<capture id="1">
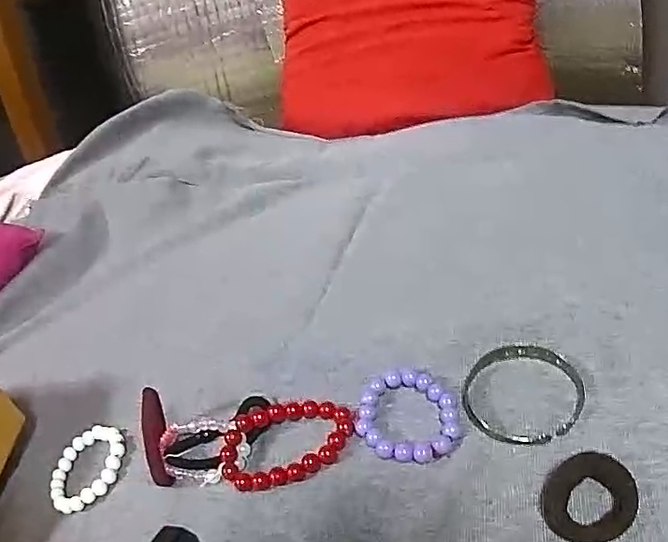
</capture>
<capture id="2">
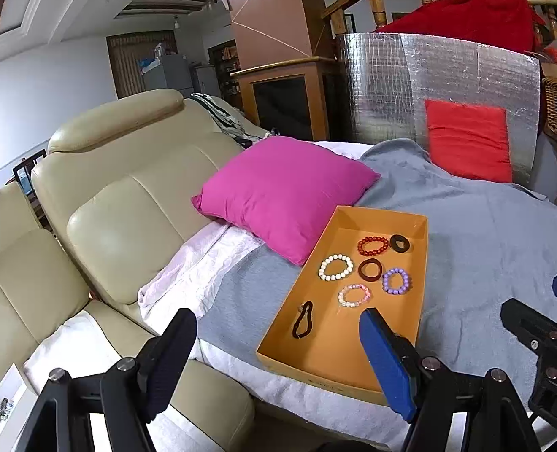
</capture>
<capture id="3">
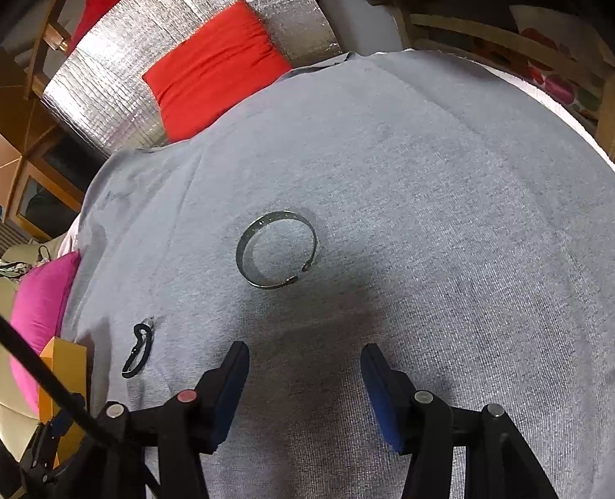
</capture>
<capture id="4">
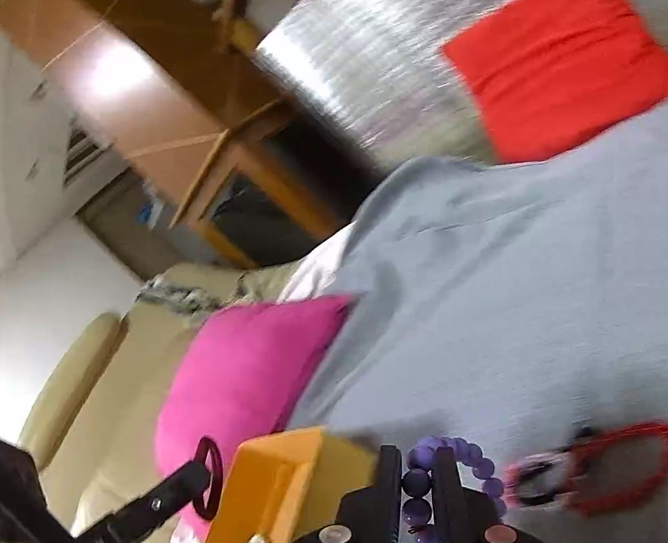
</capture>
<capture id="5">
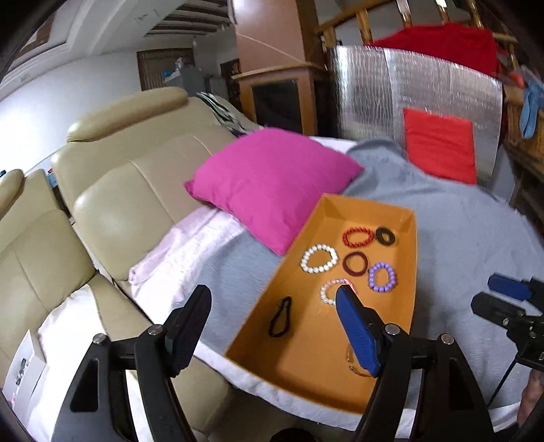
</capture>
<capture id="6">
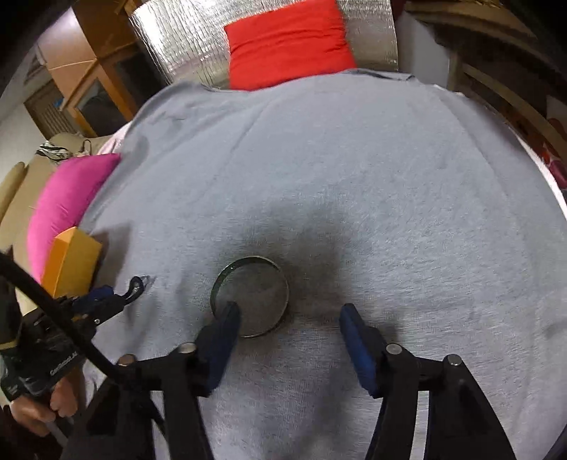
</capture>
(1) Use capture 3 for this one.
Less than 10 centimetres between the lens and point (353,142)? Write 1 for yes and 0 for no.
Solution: 0
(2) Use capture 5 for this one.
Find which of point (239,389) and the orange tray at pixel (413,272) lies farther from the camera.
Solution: point (239,389)
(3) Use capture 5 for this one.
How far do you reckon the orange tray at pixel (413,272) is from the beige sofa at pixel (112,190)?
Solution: 69.4 centimetres
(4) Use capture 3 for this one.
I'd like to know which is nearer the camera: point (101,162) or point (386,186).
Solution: point (386,186)
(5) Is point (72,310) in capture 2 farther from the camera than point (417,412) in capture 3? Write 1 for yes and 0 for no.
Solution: 1
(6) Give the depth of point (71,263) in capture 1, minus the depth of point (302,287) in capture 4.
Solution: -21.4 centimetres
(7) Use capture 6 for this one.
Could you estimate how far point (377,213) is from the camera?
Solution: 16.6 centimetres
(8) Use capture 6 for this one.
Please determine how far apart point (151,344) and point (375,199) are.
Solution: 23.8 centimetres
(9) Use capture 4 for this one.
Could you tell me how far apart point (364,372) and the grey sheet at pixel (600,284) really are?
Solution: 29.8 centimetres
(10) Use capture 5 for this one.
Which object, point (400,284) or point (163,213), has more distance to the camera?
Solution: point (163,213)
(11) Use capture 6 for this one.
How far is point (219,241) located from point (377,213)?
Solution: 13.9 centimetres
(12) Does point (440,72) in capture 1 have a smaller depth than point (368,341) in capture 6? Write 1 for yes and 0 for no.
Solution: 0
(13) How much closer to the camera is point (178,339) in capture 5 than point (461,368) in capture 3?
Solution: 2.8 centimetres
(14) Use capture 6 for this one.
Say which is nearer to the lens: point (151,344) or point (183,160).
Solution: point (151,344)
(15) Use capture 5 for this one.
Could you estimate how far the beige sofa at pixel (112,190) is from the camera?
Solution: 44.4 centimetres
